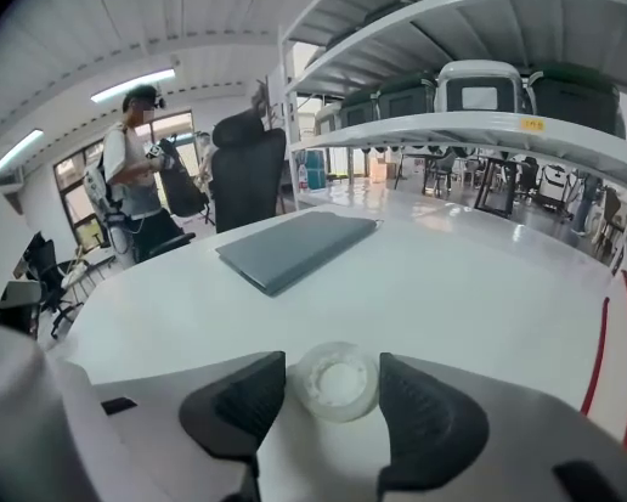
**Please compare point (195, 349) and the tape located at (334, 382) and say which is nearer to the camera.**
The tape located at (334, 382).

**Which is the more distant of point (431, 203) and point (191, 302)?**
Point (431, 203).

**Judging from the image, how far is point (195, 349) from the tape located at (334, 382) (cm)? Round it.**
Roughly 12 cm.

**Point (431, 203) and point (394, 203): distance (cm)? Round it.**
Roughly 25 cm.

